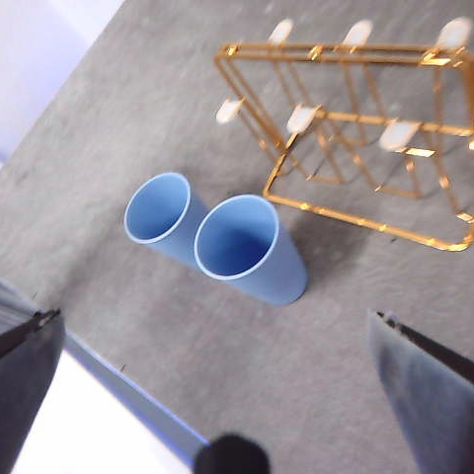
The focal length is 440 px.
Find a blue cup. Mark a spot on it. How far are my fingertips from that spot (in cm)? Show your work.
Where the fingertips would meet: pixel (225, 321), depth ~ 13.4 cm
Blue cup: pixel (245, 249), depth ~ 45.1 cm
Forward = object depth - fingertip depth = 45.1 - 13.4 = 31.7 cm
Right of the fingertips ~ 2.0 cm
Down from the fingertips ~ -1.2 cm
Total distance = sqrt(forward**2 + right**2 + down**2) = sqrt(31.7**2 + 2.0**2 + (-1.2)**2) = 31.8 cm
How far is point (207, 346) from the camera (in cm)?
47.3
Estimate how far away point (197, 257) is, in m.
0.385
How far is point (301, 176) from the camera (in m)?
0.517
